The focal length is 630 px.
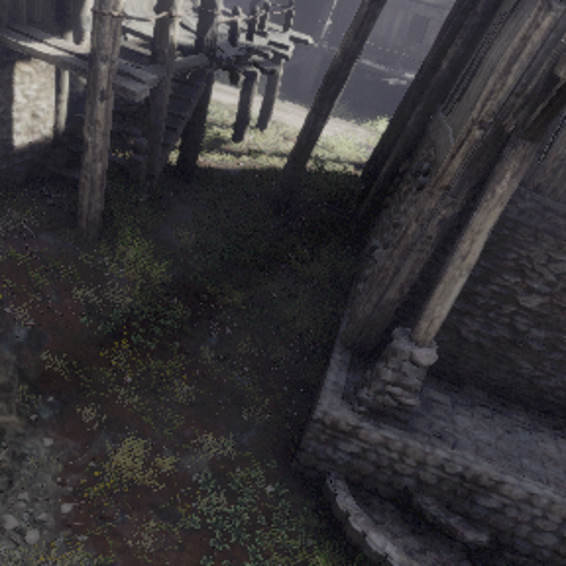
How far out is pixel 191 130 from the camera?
14705 millimetres

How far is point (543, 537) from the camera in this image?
8.94 m

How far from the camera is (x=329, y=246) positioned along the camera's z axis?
14.4 m

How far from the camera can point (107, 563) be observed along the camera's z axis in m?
7.13

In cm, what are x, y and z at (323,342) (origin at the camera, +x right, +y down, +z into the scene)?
(68, 117, 1193)

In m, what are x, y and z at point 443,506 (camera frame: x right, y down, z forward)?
(2.22, 3.16, 8.92)

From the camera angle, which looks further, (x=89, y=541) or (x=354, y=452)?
(x=354, y=452)

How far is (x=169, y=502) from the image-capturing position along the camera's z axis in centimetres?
822

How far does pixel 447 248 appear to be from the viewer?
10418mm

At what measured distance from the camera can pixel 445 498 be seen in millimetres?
9009

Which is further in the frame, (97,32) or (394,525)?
(97,32)

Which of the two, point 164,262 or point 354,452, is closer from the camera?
point 354,452

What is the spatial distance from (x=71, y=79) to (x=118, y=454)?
8265 millimetres

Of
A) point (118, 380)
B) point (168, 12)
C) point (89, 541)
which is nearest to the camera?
point (89, 541)

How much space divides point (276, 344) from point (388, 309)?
2194 mm

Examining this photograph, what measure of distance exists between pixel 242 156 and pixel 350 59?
468cm

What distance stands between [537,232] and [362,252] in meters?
4.68

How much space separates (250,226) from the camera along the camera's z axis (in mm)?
14409

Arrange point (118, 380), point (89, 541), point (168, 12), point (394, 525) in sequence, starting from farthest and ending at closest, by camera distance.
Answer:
point (168, 12) → point (118, 380) → point (394, 525) → point (89, 541)

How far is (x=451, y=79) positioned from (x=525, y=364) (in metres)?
5.98

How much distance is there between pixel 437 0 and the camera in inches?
1178

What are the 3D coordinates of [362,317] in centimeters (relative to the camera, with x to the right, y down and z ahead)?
(121, 64, 1067)

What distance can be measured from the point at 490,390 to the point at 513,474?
2.38 meters
